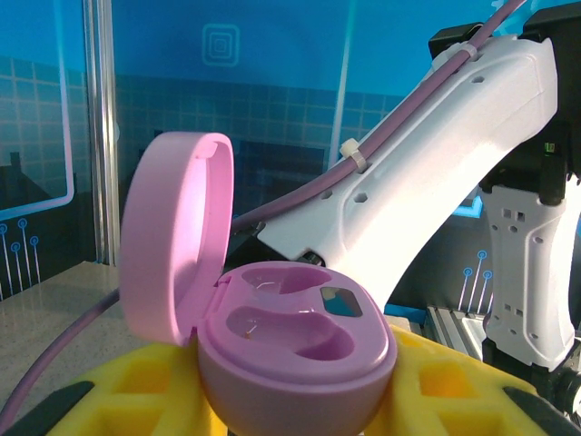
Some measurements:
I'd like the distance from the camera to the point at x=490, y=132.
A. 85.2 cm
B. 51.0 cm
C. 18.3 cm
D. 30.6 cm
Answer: C
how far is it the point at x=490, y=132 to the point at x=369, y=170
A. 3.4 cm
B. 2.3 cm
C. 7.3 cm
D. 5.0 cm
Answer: C
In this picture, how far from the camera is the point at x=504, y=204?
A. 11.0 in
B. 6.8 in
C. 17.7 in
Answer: A
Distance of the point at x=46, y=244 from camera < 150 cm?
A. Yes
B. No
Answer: A
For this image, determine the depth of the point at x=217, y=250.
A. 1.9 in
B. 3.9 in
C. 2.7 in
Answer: B
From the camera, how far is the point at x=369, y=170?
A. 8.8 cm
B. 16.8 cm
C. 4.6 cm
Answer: B
